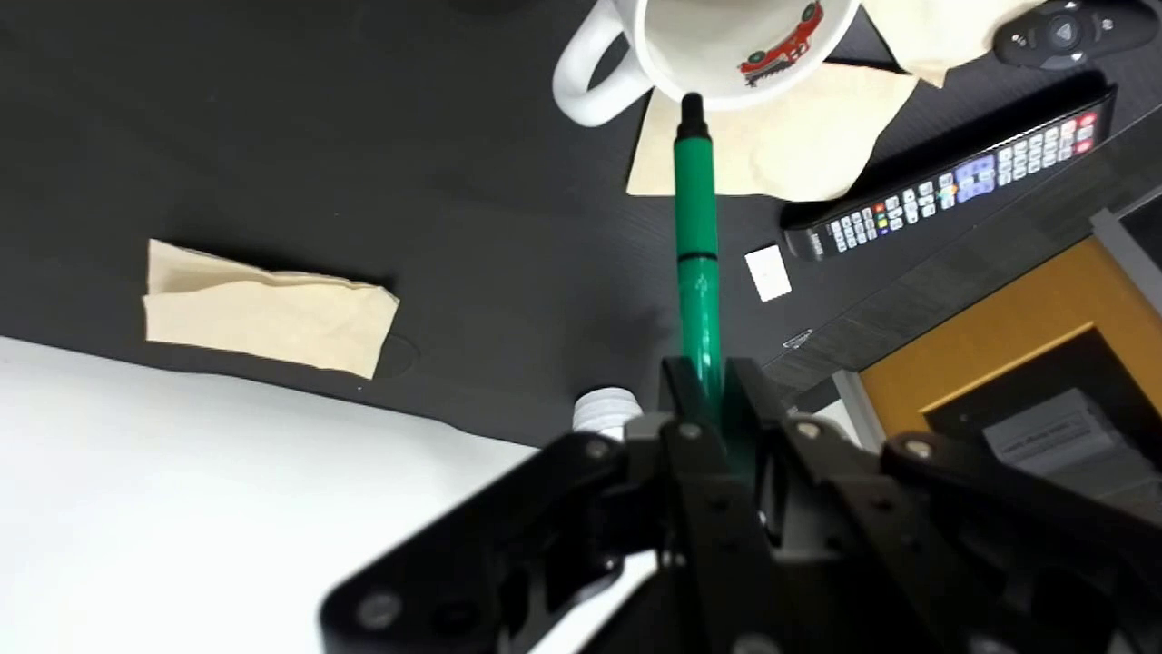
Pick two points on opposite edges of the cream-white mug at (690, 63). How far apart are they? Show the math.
True size ~ 12.2 cm
Edges: (557, 63), (821, 63)
Size in pixels = 821 - 557 = 264 px
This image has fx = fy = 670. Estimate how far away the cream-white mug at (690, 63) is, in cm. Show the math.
Depth = focal length * true size / size in pixels = 670 * 12.2 / 264 = 31.0 cm
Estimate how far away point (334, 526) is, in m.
0.579
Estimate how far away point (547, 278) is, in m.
0.529
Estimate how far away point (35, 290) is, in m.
0.458
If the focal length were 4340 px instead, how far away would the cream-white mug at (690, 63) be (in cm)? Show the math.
Depth = focal length * true size / size in pixels = 4340 * 12.2 / 264 = 200.6 cm
